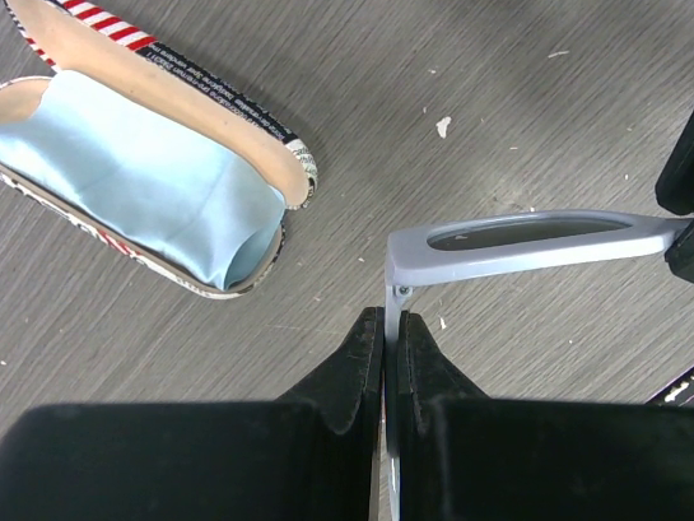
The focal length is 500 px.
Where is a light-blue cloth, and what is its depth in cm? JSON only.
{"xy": [167, 187], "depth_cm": 25.1}
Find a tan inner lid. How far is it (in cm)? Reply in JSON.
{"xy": [82, 50], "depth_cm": 23.5}
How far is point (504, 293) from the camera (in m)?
0.27
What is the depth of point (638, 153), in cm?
24.9
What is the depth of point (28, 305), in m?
0.30
